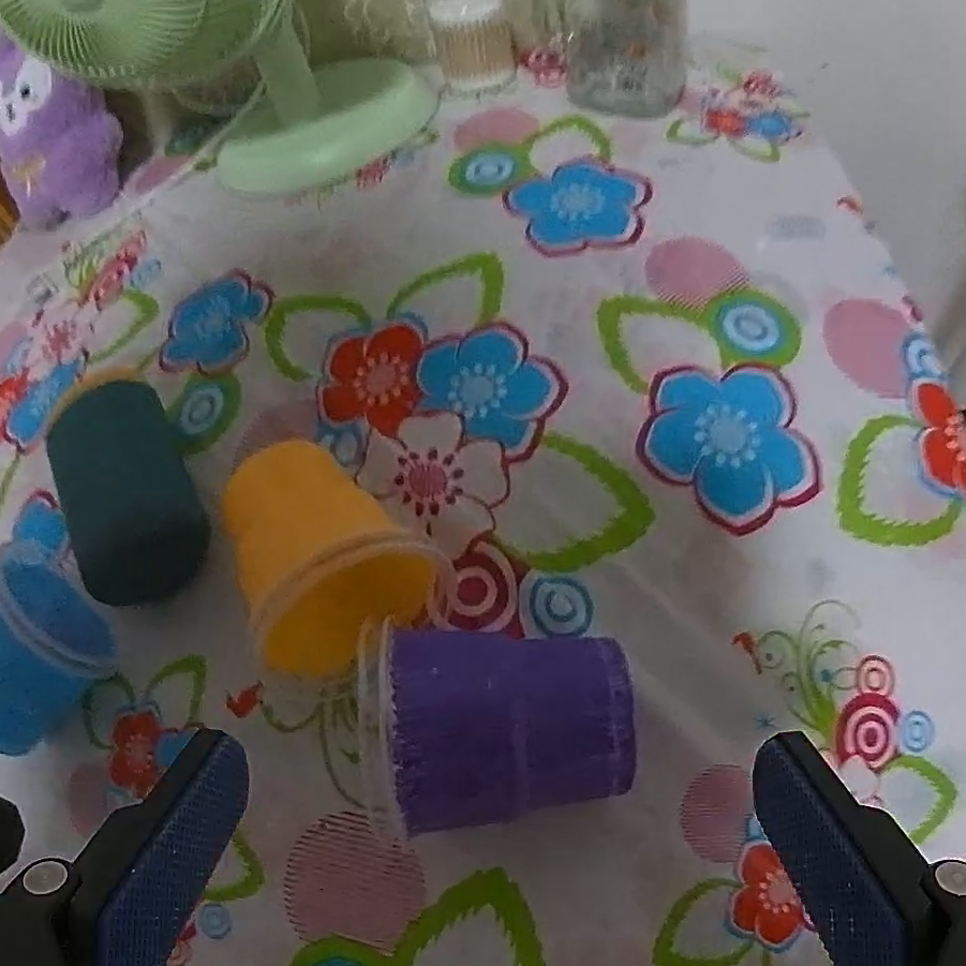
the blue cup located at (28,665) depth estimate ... 8.7 inches.
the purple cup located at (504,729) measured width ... 3.1 inches.
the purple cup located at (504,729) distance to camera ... 7.1 inches.
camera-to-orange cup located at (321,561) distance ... 7.7 inches.
